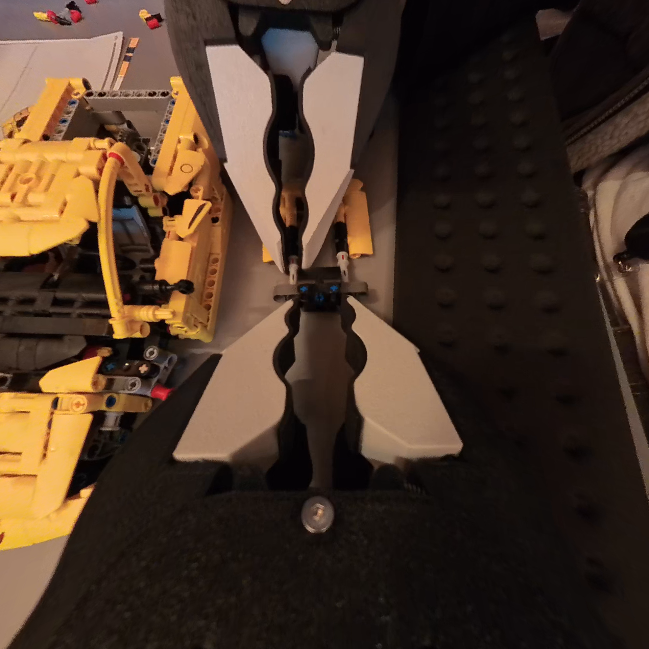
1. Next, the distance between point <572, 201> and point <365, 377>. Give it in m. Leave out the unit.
0.167
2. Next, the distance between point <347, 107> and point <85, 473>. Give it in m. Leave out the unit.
0.197
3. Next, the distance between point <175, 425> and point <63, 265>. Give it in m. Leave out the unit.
0.126
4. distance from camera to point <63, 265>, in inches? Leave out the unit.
5.3
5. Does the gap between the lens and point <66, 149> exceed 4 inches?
yep
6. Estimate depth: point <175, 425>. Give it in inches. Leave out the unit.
2.7
